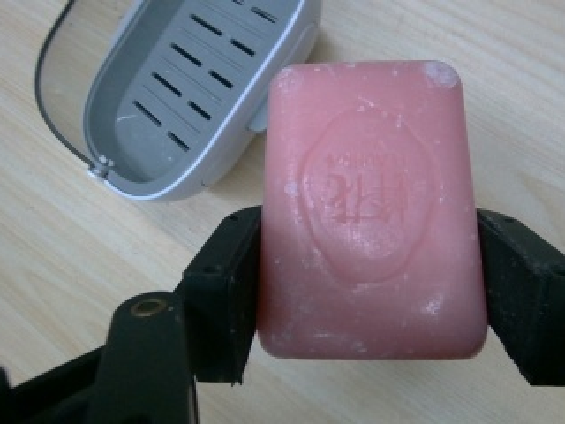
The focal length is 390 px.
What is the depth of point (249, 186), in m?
0.200
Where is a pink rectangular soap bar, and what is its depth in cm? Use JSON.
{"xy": [371, 288], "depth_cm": 8.3}
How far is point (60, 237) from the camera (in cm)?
22.0
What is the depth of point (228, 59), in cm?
16.7
